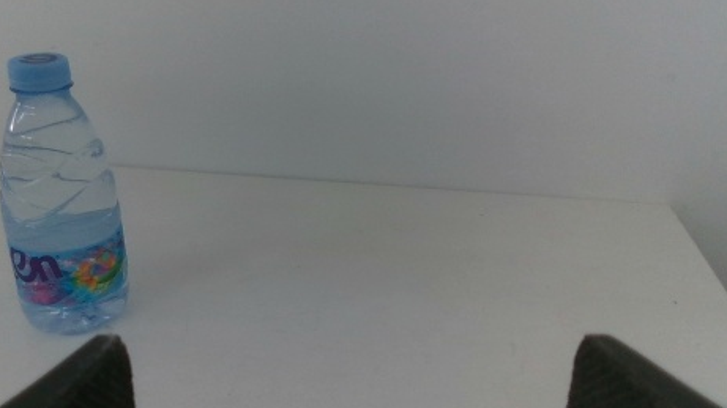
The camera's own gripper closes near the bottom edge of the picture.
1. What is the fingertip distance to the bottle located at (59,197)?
About 31.9 centimetres.
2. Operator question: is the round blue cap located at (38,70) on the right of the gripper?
No.
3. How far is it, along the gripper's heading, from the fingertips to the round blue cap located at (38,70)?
I'd say 28.0 centimetres.
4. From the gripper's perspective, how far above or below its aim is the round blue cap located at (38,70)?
Offset is 0.6 centimetres up.
